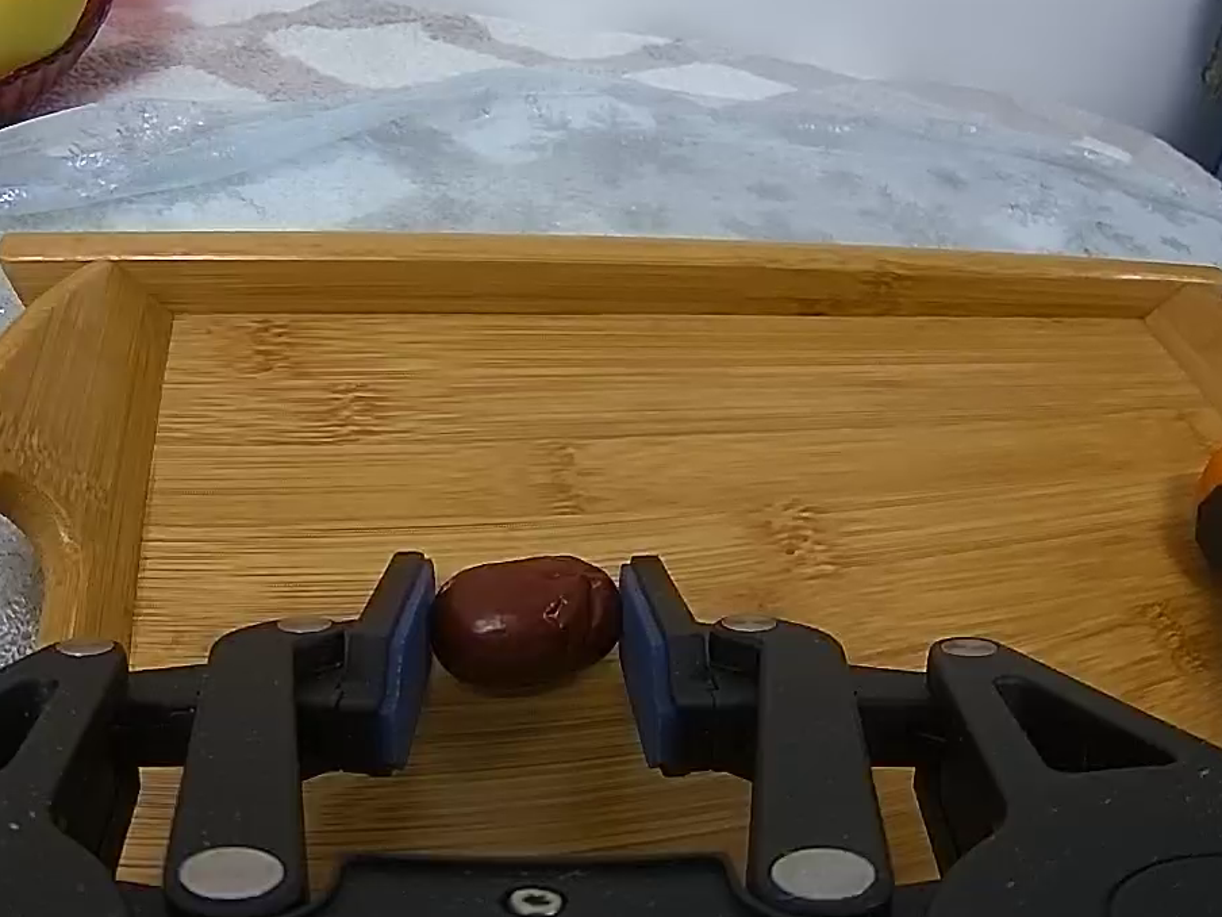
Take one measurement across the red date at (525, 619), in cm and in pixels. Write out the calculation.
Physical size: about 2.0 cm
Endpoints: (518, 560), (534, 690)
Size in pixels = sqrt((534 - 518)^2 + (690 - 560)^2) = 131 px
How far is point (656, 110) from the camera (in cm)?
41.6
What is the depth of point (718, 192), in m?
0.350
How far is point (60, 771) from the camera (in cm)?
7.0
